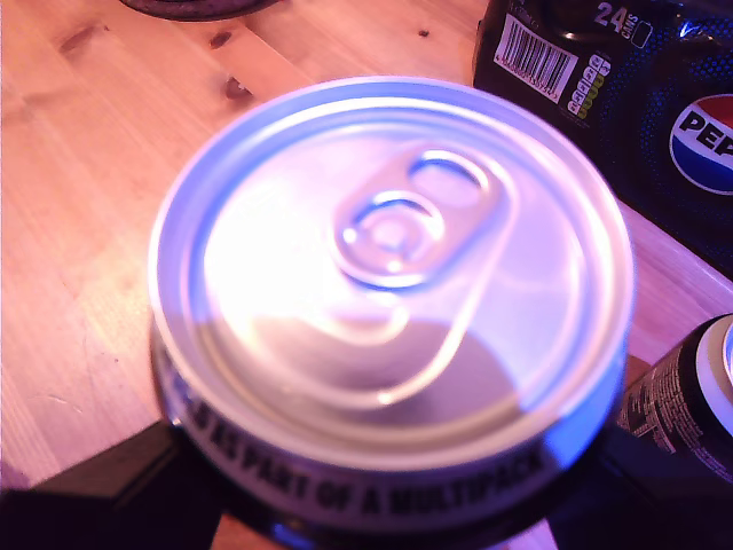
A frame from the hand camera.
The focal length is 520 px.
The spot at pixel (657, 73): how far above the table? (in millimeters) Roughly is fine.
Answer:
87 mm
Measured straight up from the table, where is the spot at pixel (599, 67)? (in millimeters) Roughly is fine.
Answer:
73 mm
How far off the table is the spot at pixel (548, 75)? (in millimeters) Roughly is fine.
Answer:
51 mm
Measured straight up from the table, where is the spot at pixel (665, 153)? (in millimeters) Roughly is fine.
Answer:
50 mm
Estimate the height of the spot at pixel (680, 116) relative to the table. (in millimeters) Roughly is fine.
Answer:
73 mm
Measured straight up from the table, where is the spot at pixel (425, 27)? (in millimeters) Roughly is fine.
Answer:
0 mm
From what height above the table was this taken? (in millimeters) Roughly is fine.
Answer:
274 mm
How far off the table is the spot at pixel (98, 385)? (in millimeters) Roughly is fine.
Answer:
0 mm
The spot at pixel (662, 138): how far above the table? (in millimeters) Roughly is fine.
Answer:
57 mm
